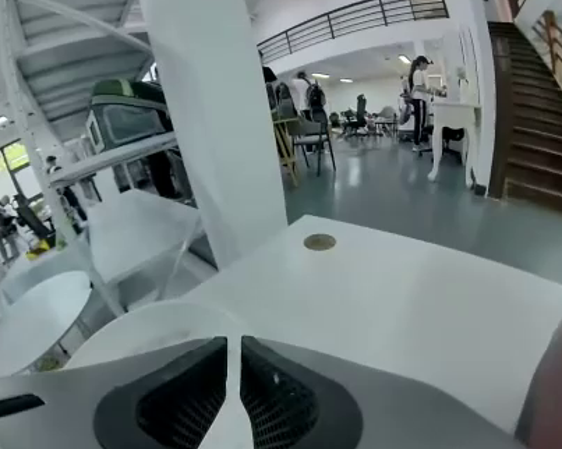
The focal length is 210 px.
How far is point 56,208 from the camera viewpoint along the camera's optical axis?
15.65 inches

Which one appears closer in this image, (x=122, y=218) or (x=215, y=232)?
(x=215, y=232)

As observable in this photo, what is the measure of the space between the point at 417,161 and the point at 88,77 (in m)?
3.556

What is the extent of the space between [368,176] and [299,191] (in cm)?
92.1

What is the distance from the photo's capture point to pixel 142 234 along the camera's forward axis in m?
0.892

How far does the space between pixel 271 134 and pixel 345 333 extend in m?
0.620

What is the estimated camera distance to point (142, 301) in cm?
99.1

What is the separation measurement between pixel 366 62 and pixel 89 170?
6.021m

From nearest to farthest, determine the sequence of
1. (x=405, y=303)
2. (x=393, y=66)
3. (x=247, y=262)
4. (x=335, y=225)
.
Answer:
1. (x=405, y=303)
2. (x=247, y=262)
3. (x=335, y=225)
4. (x=393, y=66)

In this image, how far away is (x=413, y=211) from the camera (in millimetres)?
1714

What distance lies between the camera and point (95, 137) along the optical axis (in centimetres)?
56.1

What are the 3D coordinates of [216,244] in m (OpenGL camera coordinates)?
(-0.240, -0.076, -0.763)

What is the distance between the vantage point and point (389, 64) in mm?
4086

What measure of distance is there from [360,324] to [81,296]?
73.0cm

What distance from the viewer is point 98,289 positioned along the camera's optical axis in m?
0.524

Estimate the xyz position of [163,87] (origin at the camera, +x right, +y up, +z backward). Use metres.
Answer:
(-0.349, 0.449, -0.537)

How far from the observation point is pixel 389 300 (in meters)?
0.259

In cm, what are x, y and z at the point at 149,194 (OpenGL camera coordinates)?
(-116.2, 28.8, -164.1)

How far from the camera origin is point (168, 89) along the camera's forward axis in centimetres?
53.3

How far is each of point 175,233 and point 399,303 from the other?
2.868 feet

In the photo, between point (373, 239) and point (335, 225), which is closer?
point (373, 239)

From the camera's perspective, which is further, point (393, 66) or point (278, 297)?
point (393, 66)

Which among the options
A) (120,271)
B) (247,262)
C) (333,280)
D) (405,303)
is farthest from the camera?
(120,271)
